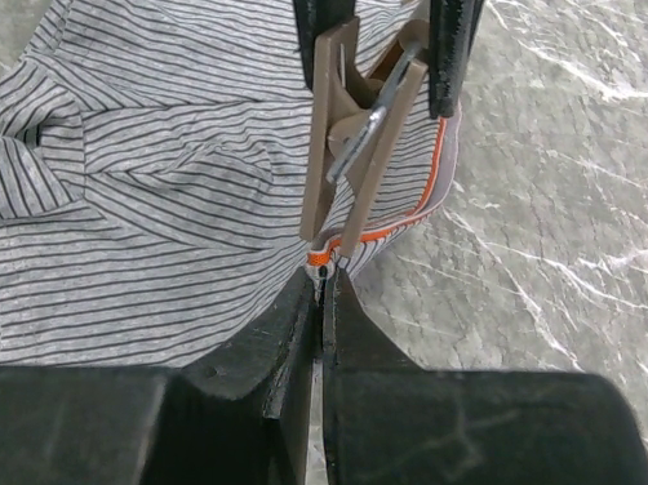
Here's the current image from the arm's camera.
Input: Is the point at column 470, row 216 at a shallower depth than the point at column 371, row 470?
Output: no
Input: What's the range from the camera to the underwear at column 149, row 167, in cm?
Output: 28.3 centimetres
Input: What is the distance between the camera and the point at column 120, row 173, in cm?
Output: 28.0 centimetres
Input: What distance separates the underwear at column 149, row 167 from the point at column 67, row 147, in cm?
Output: 4.4 centimetres
Input: How much further from the lens than the point at column 67, row 147 is the point at column 488, row 114, in cm?
Output: 5.4 centimetres
Input: What is the distance between the camera and the point at column 307, row 129, in cm?
Output: 30.6 centimetres
Input: Any idea how far the point at column 120, row 173 is from the point at column 307, row 129, in cm?
Output: 11.0 centimetres
